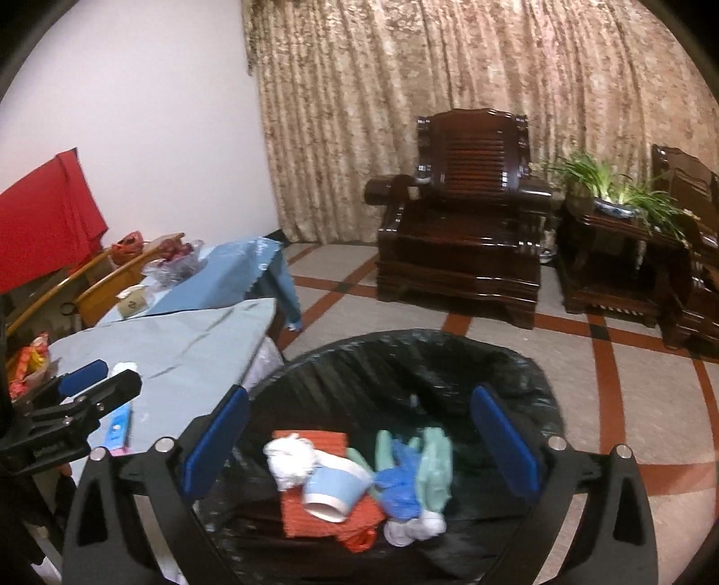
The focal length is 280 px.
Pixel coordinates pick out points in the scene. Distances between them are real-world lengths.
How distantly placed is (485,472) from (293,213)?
2615 millimetres

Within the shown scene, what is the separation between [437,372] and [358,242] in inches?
82.65

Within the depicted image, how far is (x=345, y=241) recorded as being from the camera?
93.98 inches

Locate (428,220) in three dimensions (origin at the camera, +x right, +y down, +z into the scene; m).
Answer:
(0.369, -0.465, 1.408)

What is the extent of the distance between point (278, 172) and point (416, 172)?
1.48 meters

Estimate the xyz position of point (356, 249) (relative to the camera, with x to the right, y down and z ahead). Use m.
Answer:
(-0.031, -0.459, 2.190)

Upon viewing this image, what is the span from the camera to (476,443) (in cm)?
27.2

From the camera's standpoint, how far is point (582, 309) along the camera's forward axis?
3.417ft

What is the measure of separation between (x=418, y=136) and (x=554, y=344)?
4.500ft

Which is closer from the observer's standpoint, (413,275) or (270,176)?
(413,275)

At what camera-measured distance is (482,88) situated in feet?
3.87

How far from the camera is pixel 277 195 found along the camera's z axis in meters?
2.48

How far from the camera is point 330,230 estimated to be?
2397 millimetres

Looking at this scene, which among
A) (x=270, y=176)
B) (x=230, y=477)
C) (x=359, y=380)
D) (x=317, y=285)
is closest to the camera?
(x=230, y=477)

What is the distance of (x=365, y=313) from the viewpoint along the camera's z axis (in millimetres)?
1375

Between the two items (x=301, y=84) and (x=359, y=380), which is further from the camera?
(x=301, y=84)

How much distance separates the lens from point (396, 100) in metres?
1.52

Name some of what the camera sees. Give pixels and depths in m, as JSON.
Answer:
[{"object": "blue-and-white paper cup", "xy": [335, 491], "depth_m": 0.249}, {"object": "crumpled white tissue", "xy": [290, 459], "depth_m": 0.277}, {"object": "flat orange-red woven-looking mat", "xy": [313, 522], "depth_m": 0.241}, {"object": "trash bin", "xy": [405, 360], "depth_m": 0.343}]
